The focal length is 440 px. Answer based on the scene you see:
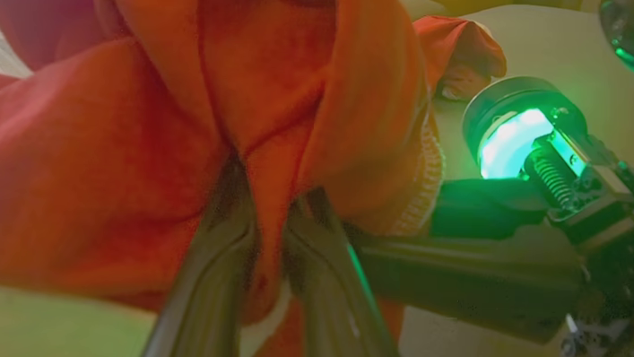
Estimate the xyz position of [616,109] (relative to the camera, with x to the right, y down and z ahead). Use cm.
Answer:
(38.9, -9.0, 58.8)

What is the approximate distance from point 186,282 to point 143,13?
2.06 inches

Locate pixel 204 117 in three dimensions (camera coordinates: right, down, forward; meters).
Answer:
(-0.024, -0.013, 0.089)

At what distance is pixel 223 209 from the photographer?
86mm

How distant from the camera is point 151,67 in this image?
0.089 metres

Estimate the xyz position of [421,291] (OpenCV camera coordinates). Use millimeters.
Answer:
(26, 28, 120)

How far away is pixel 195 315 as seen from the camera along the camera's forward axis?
67mm

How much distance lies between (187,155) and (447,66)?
1.673 feet

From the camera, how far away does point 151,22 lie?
83 mm

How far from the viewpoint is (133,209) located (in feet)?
0.287

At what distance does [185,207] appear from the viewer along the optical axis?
0.301 ft

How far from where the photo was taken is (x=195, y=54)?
8.6 cm

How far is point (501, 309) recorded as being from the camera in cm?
12.6

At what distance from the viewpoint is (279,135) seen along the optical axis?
89 mm

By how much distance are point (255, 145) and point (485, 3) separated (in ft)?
4.769
